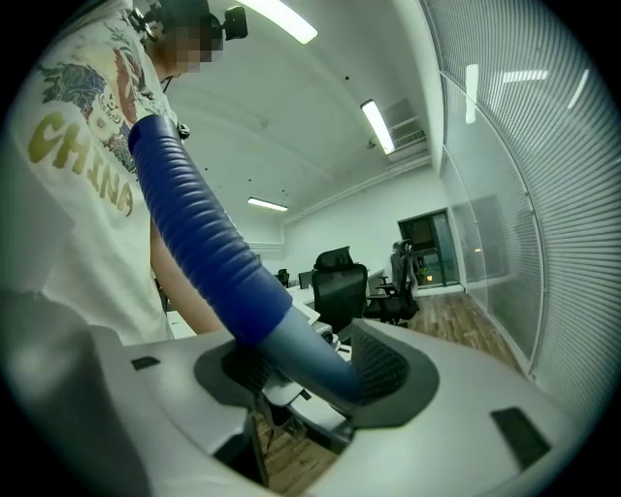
Prompt: i need the depth for the point at column 399, row 281
[m] Answer in JSON.
Response: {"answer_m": 2.34}

Prompt: How far would I have to move to get from the point at column 425, row 278 to the point at column 399, row 281 in a straight line in m? Answer in JSON.
Response: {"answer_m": 1.74}

Prompt: distance from camera to the point at column 411, row 152 in m? Answer in JSON.
Response: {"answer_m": 2.72}

Prompt: How much distance separates the camera from the point at column 310, row 268 in m? Answer in JSON.
Response: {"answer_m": 5.13}

Prompt: the depth at the point at column 263, row 151 in m? Answer in JSON.
Response: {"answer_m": 2.87}

Prompt: What's the straight distance from the point at column 411, row 152 over to the point at column 192, row 143 in m? Answer in JSON.
Response: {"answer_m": 4.78}

Prompt: Which is further off, the point at column 192, row 143 or the point at column 425, row 278? Answer in JSON.
Response: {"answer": "point at column 425, row 278"}

